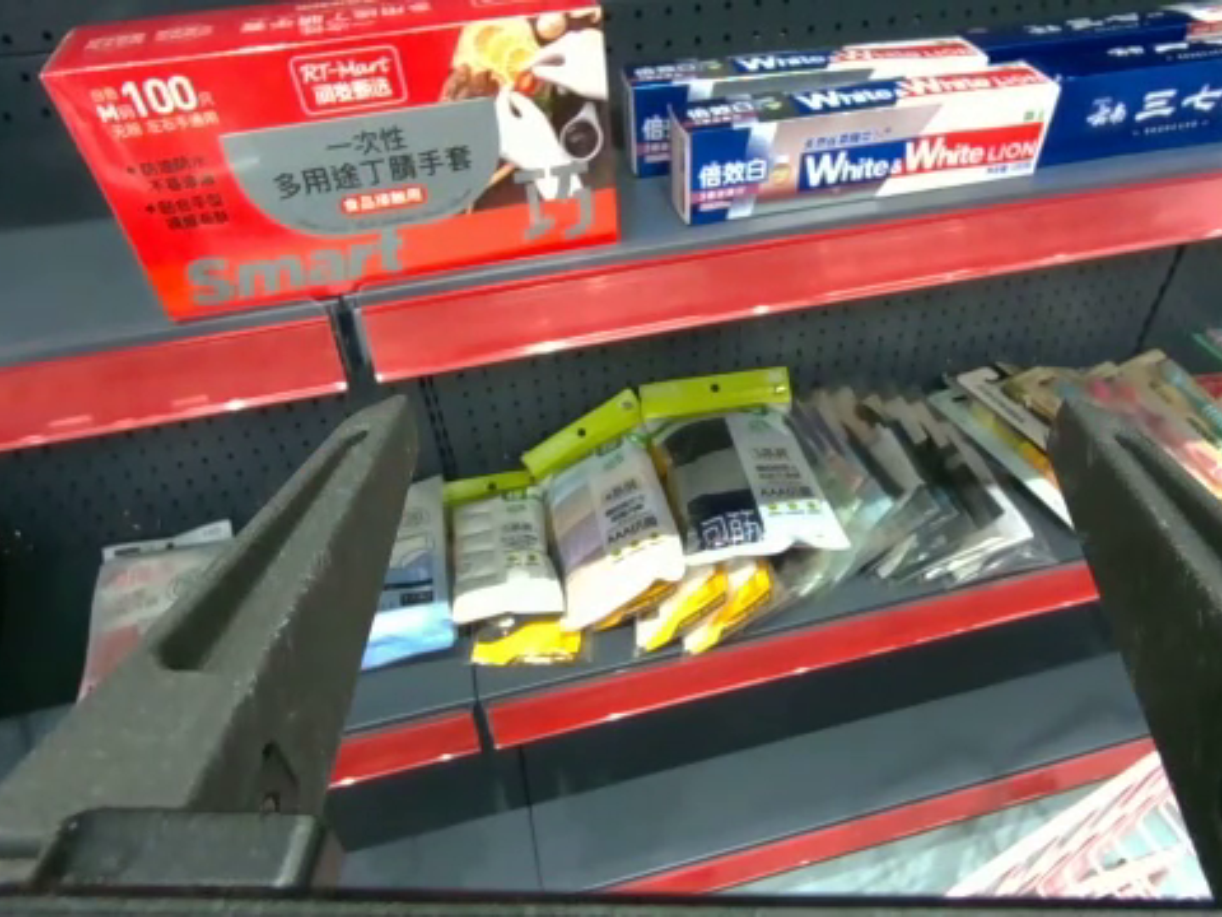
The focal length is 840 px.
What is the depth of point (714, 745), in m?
1.075
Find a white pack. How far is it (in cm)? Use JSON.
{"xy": [148, 574], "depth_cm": 79.3}
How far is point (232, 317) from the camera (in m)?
0.432
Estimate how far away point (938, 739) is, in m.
1.063
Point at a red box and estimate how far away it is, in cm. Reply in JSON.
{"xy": [337, 149], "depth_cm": 39.3}
